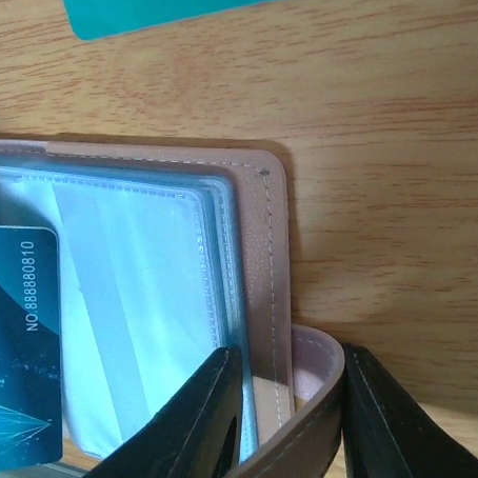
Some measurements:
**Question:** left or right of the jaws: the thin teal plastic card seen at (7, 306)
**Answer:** left

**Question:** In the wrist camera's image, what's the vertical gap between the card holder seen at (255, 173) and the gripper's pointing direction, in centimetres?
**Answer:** up: 4 cm

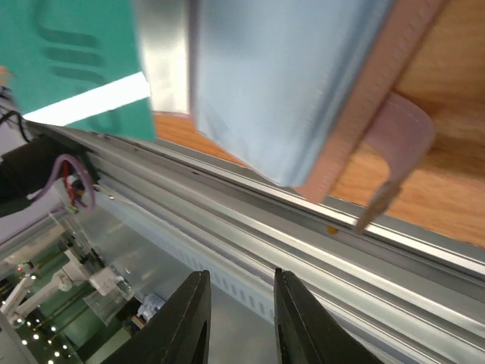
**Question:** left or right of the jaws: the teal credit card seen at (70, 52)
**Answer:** left

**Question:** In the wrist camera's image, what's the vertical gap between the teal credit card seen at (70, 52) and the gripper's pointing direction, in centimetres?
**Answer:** up: 7 cm

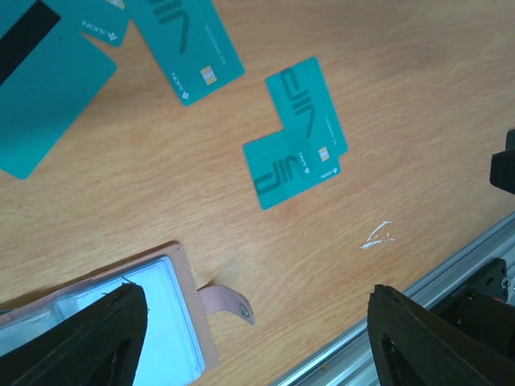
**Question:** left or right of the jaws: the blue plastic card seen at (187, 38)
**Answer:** left

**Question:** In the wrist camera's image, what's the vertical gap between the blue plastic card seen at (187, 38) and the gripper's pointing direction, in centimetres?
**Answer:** up: 7 cm

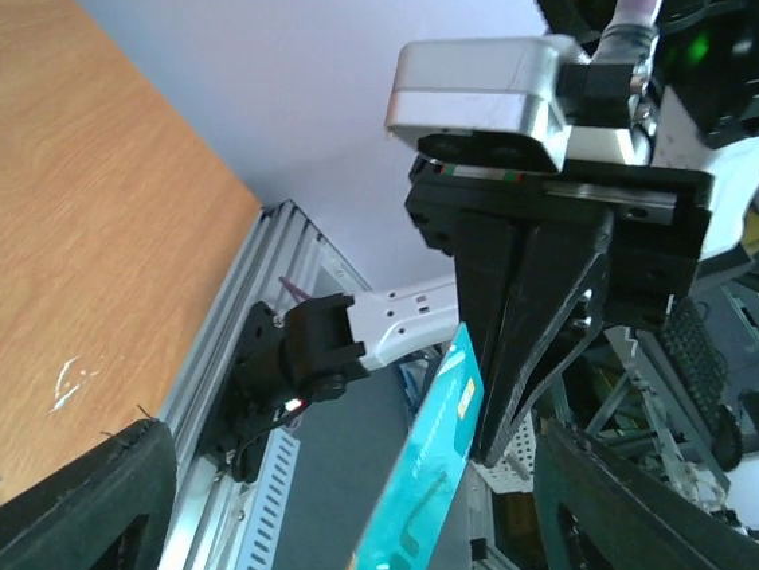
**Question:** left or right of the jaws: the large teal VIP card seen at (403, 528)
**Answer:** right

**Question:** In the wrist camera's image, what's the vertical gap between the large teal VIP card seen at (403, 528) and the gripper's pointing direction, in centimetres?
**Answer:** down: 4 cm

